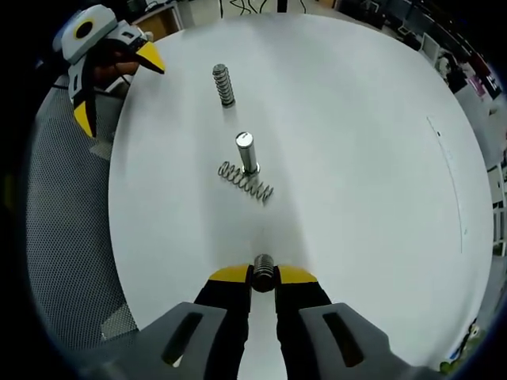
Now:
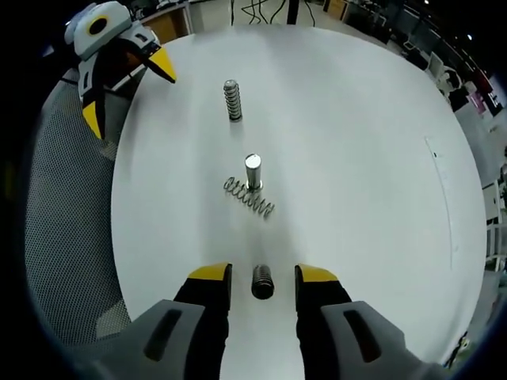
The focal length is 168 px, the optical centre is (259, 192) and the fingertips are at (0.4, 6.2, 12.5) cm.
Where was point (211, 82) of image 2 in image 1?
[201, 73]
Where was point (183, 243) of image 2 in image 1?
[183, 235]
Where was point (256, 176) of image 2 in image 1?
[250, 158]
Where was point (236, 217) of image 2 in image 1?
[234, 203]
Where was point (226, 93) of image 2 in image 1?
[216, 78]
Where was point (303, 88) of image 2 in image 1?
[296, 71]
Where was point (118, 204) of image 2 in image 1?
[115, 201]
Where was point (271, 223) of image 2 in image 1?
[270, 208]
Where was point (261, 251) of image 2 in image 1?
[261, 238]
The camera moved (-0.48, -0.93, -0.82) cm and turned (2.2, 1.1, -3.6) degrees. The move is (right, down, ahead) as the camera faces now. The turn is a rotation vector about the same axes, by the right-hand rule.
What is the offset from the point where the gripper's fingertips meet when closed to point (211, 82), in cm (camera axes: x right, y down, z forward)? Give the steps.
Match in image 1: (201, 73)
Lens distortion: too large to triangulate
Depth ≈ 21.5 cm
Right of the camera ≈ -7.7 cm
Down from the camera ≈ -17.3 cm
Offset = (right, down, depth) − fingertips = (-7.7, -17.3, 21.5) − (0.4, 6.2, 12.5) = (-8.1, -23.5, 9.0) cm
Between the fingers? no
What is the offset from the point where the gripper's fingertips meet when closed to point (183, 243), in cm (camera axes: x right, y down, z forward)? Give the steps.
Match in image 1: (183, 235)
Lens distortion: too large to triangulate
Depth ≈ 15.5 cm
Right of the camera ≈ -7.9 cm
Down from the camera ≈ 5.2 cm
Offset = (right, down, depth) − fingertips = (-7.9, 5.2, 15.5) − (0.4, 6.2, 12.5) = (-8.3, -1.0, 3.0) cm
Between the fingers? no
